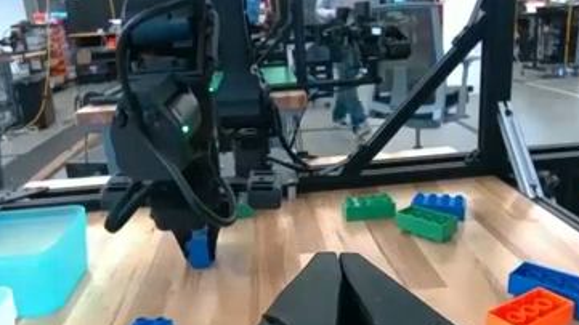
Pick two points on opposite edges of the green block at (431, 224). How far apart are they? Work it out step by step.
Actual size ≈ 6.7 cm
Edge pixels: (397, 215), (454, 231)
Apparent size = √((454 − 397)² + (231 − 215)²) = 59 px
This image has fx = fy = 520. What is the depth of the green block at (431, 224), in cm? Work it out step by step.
Depth = focal length × actual size / apparent size = 520 × 6.7 / 59 = 59.1 cm
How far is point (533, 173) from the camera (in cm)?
70.8
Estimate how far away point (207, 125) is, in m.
0.45
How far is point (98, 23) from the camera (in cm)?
464.8
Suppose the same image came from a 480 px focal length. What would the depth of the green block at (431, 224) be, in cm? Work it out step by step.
Depth = focal length × actual size / apparent size = 480 × 6.7 / 59 = 54.5 cm
